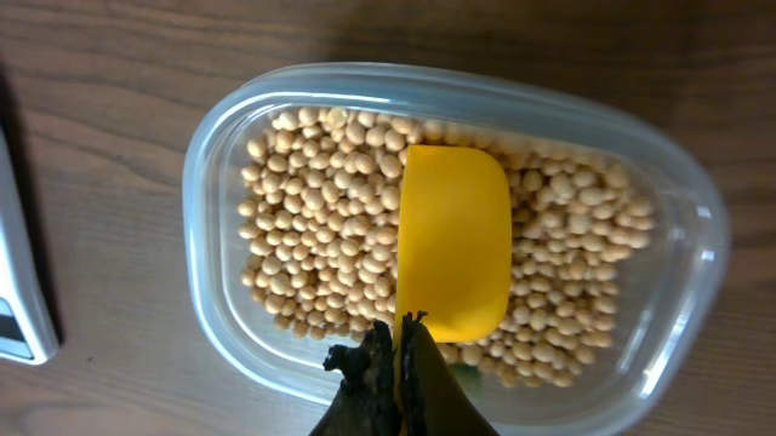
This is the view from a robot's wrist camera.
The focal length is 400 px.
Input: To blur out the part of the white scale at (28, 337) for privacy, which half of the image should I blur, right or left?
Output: left
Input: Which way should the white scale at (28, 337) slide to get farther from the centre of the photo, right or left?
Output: left
